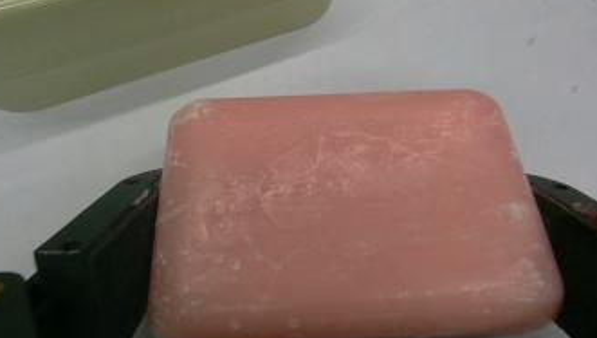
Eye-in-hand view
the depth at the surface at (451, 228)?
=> 7.0 centimetres.
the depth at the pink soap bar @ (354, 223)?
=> 7.0 centimetres.
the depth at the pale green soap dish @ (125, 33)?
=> 11.3 centimetres.
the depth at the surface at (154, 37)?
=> 11.6 centimetres.
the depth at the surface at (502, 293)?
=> 6.5 centimetres.
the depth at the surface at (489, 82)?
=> 12.5 centimetres.
